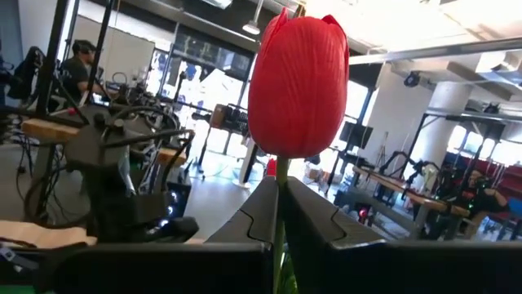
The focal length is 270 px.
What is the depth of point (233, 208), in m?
3.047
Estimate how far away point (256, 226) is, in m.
0.065
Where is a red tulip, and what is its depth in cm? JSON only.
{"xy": [299, 77], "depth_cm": 9.0}
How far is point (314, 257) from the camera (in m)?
0.069
